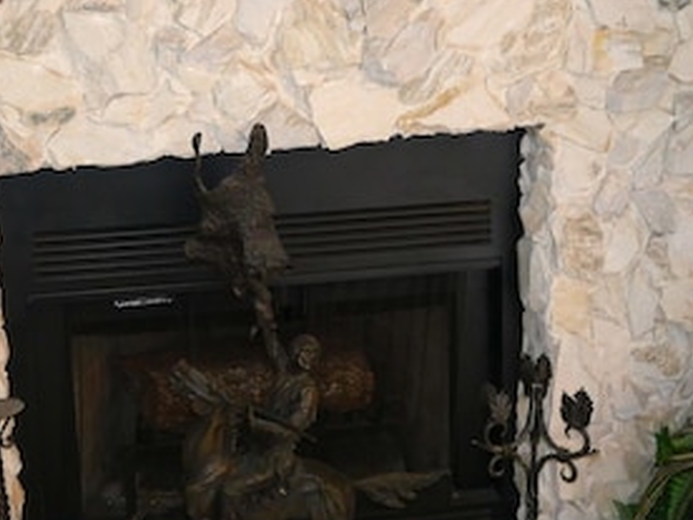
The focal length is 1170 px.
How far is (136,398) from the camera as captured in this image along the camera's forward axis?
227 cm

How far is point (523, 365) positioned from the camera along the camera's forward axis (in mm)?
2106

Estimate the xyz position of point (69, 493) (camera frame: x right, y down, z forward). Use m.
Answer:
(-0.53, 0.45, 2.26)

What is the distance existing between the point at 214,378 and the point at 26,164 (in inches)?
20.1

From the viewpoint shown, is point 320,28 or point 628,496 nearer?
point 320,28

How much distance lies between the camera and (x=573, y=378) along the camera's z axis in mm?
2359

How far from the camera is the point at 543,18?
7.16 feet

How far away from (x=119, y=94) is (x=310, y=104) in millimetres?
344

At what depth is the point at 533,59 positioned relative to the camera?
7.20 ft

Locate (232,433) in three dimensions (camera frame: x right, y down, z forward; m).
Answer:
(-0.19, 0.29, 2.01)

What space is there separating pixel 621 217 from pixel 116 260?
0.96 meters

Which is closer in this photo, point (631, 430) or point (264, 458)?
point (264, 458)

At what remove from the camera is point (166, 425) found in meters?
2.29

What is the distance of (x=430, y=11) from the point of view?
212 centimetres

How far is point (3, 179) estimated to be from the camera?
2043mm

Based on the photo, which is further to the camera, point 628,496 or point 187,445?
point 628,496

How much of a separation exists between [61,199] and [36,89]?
22 centimetres

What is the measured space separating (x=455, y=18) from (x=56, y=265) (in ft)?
2.80

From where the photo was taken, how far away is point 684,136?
7.57 feet

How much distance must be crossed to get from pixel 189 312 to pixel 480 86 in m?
0.69

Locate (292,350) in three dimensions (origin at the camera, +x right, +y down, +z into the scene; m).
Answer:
(-0.09, 0.15, 1.97)
